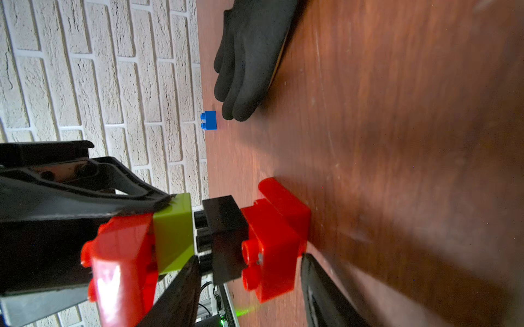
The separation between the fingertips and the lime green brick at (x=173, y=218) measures 5.2 centimeters.
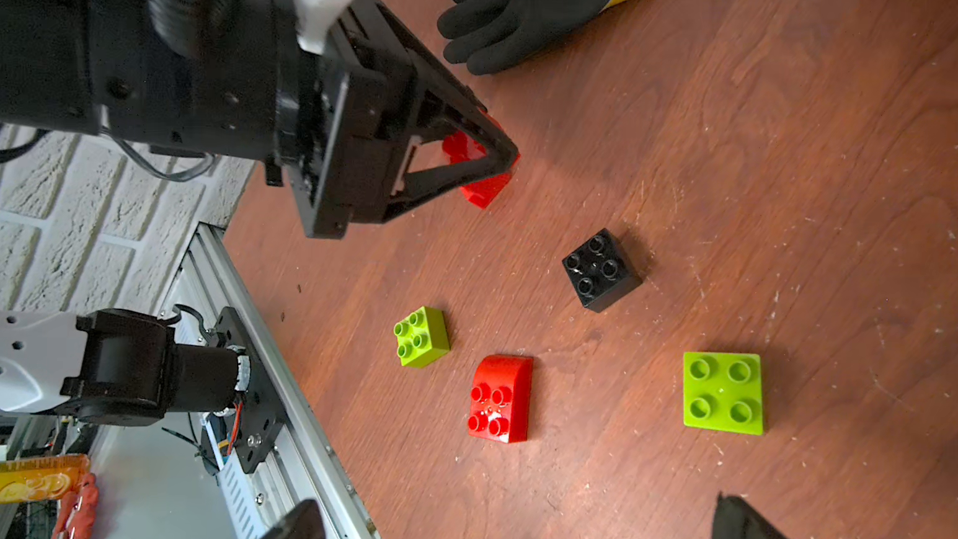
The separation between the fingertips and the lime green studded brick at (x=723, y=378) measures 12.5 centimeters.
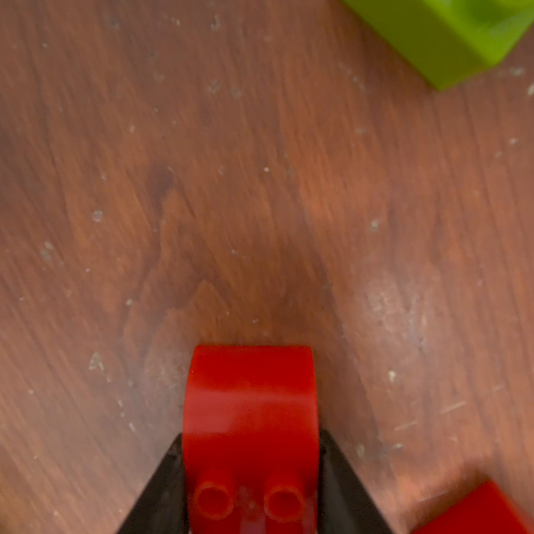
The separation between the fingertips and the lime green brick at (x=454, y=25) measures 10.3 centimeters.
